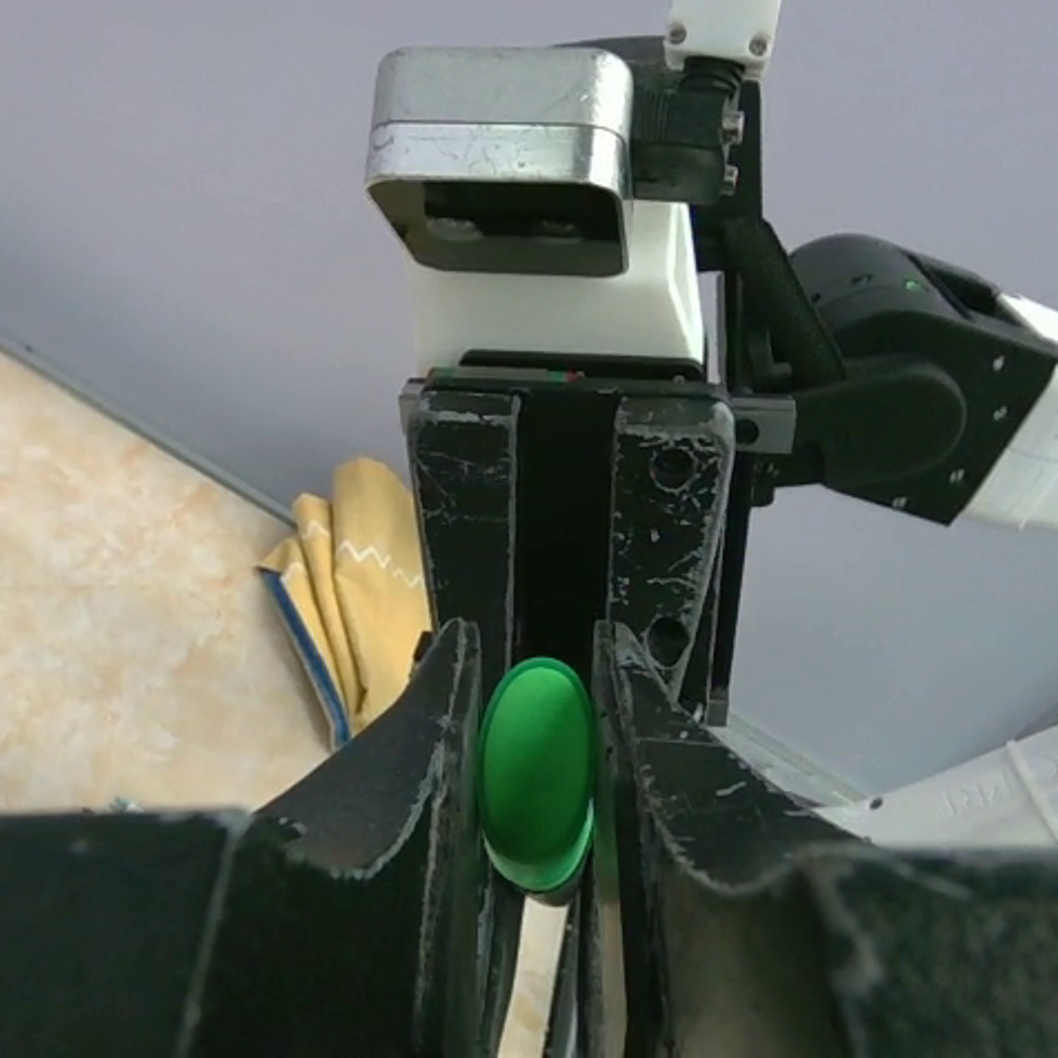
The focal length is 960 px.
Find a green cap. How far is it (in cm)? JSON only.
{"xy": [536, 763], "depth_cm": 11.9}
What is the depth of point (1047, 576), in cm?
67.2
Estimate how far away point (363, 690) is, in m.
0.551
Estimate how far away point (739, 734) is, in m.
0.768
